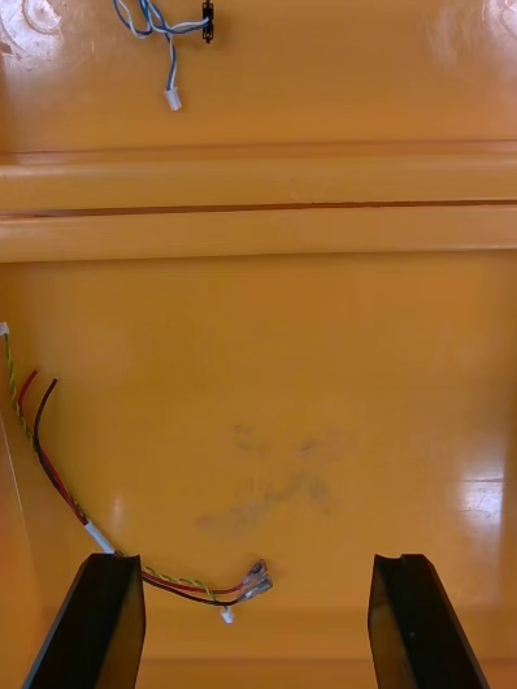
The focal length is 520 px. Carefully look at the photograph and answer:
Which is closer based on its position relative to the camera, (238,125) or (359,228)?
(359,228)

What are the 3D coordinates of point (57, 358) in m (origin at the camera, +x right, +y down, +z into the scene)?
(-0.101, 0.007, 0.259)

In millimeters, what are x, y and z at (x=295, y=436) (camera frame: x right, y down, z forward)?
(19, 48, 272)

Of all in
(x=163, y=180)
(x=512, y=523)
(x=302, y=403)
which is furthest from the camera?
(x=512, y=523)

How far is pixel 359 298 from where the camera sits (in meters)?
0.245

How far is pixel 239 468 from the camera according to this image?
0.919 feet

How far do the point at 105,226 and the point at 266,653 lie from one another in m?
0.286

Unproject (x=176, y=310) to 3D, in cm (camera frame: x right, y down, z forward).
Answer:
(-4.0, -1.7, 24.9)

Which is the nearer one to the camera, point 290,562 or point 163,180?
point 163,180

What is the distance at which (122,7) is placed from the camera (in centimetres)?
20.1

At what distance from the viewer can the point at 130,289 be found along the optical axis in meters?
0.246

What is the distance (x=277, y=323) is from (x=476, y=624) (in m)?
0.230

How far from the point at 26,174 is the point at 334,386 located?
16.8 cm

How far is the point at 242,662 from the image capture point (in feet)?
1.080

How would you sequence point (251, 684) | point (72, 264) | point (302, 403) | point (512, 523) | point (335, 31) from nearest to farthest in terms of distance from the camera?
point (335, 31) < point (72, 264) < point (302, 403) < point (512, 523) < point (251, 684)

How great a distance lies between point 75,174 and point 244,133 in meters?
0.084

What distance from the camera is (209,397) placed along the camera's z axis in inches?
10.43

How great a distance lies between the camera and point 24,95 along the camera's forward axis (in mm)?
215

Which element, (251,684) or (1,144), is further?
(251,684)

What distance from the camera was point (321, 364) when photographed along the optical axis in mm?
257

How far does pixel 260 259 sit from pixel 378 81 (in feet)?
0.300

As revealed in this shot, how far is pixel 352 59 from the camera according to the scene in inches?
8.16

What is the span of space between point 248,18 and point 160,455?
0.213m
